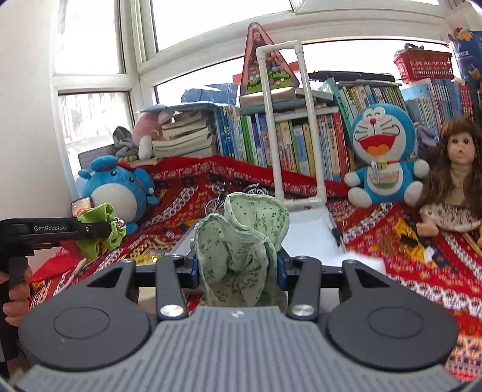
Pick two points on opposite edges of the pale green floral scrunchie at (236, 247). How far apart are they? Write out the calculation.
Physical span ≈ 4.4 cm
Edges: (195, 248), (276, 251)
Span in the image = √((276 - 195)² + (251 - 248)²) = 81 px
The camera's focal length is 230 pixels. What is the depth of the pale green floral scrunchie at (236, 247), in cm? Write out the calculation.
Distance from the camera = focal length × physical span / span in the image = 230 × 4.4 / 81 = 12.5 cm
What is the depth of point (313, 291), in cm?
6.6
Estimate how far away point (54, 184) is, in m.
0.48
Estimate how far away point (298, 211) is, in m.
0.49
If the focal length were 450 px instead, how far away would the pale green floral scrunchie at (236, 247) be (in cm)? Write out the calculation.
Distance from the camera = focal length × physical span / span in the image = 450 × 4.4 / 81 = 24.4 cm
